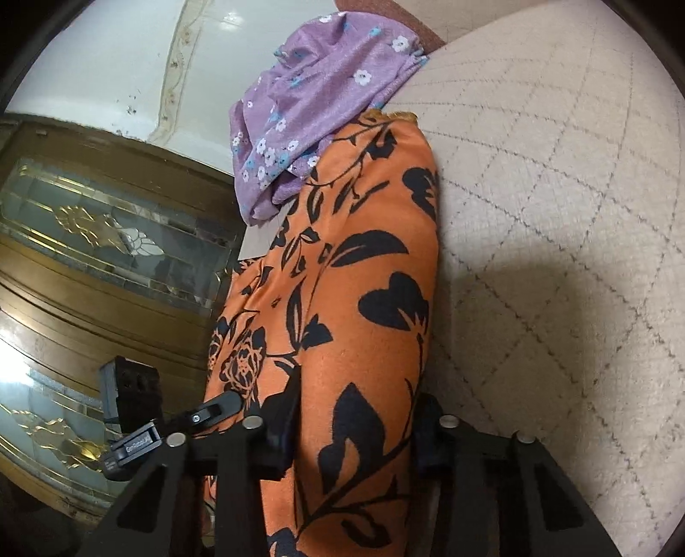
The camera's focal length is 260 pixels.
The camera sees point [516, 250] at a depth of eight centimetres.
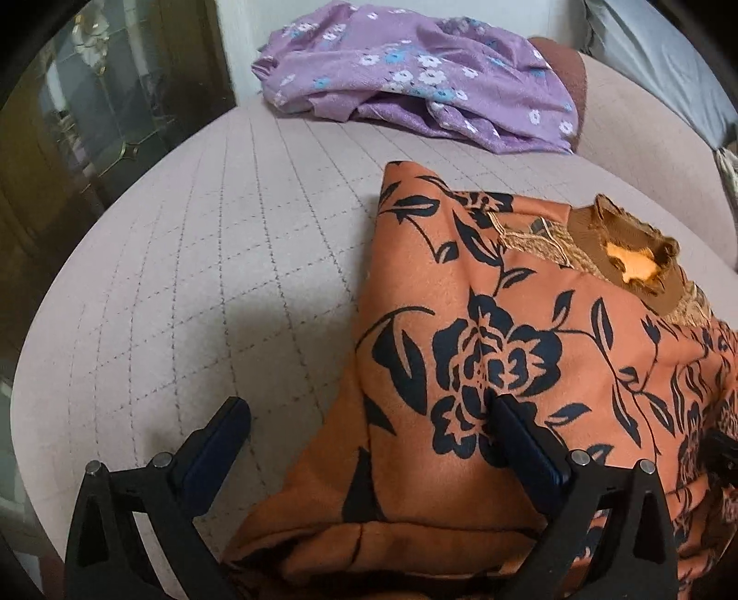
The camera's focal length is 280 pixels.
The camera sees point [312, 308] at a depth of fourteen centimetres.
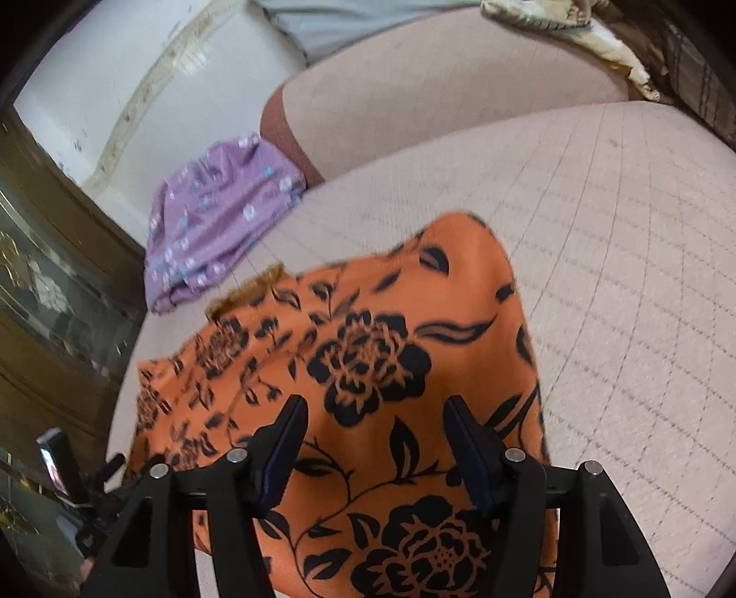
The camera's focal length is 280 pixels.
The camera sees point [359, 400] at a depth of sixteen centimetres.
